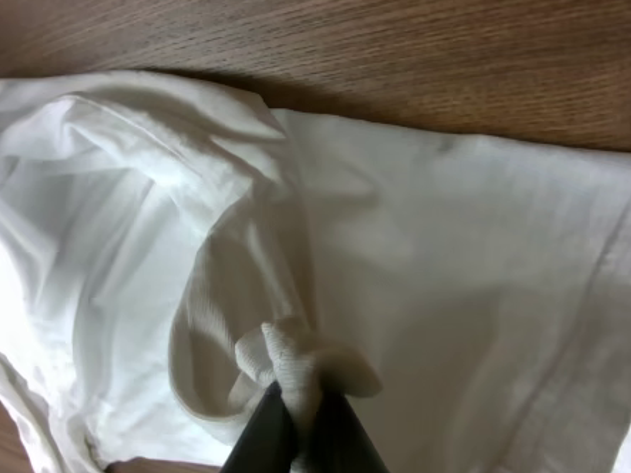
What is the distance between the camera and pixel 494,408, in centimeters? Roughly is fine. 24 centimeters
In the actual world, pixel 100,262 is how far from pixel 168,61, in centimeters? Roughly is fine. 15 centimeters
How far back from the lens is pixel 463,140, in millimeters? 204 millimeters
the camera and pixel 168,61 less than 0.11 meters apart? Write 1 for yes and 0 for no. 0
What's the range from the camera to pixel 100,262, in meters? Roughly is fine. 0.32 meters
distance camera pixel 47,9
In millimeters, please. 270 millimeters
